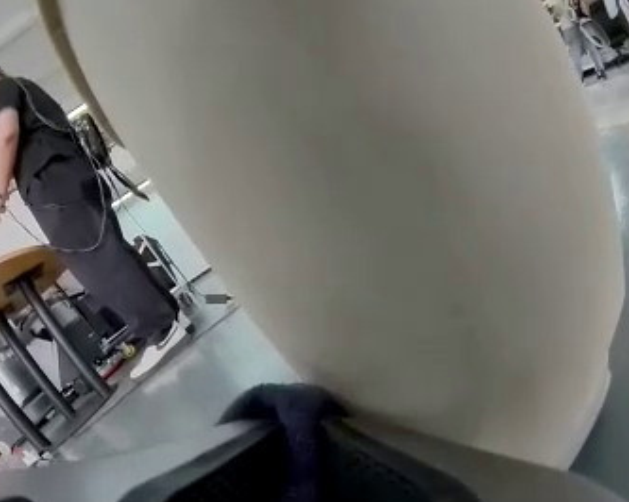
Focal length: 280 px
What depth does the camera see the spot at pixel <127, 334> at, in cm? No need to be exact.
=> 159cm.
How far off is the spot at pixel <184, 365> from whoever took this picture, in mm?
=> 894mm.
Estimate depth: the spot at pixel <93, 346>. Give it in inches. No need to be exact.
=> 59in.
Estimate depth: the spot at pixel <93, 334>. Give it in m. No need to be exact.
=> 1.52m.
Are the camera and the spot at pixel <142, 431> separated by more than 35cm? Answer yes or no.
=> Yes.
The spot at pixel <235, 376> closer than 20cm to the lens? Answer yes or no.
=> No.
